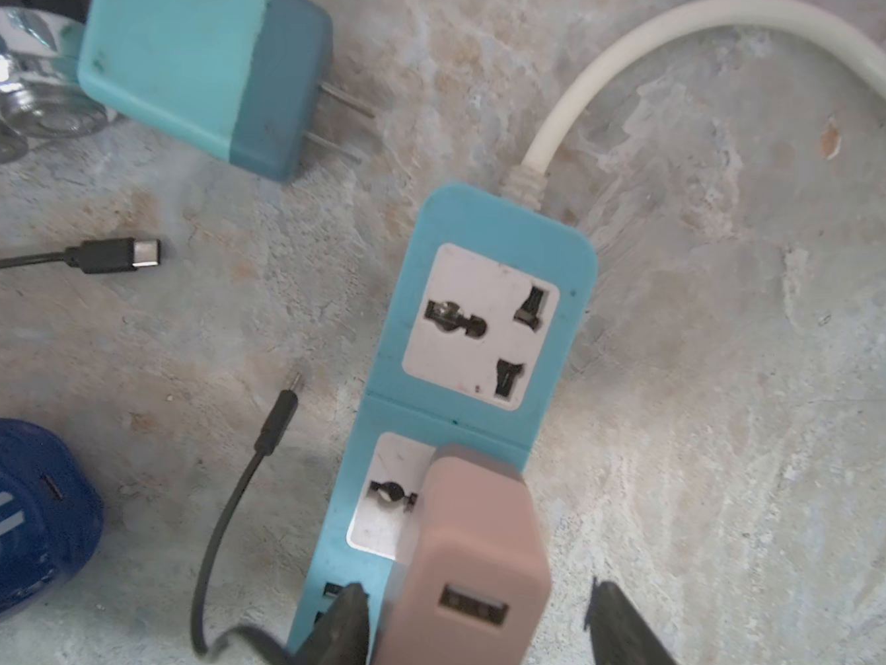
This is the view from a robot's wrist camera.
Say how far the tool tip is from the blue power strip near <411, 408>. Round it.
About 2 inches
